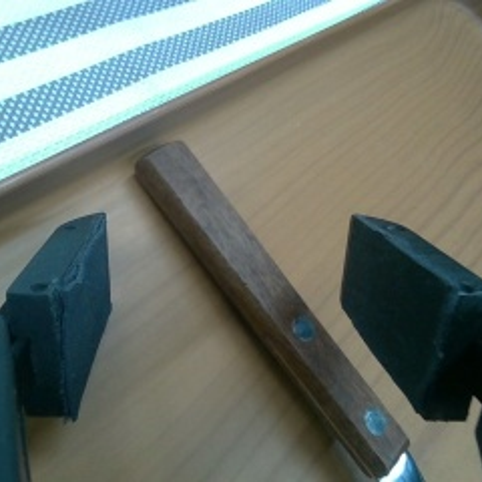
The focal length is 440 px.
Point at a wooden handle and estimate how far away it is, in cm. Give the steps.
Pixel: (260, 292)
Endpoints: (250, 326), (295, 292)
Apparent size = √((295 - 250)² + (326 - 292)²) = 56 px
Real size ≈ 1.5 cm
Distance = focal length · real size / apparent size = 440 · 1.5 / 56 = 11.8 cm
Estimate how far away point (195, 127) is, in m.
0.138
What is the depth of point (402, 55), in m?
0.208
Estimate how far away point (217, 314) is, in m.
0.118
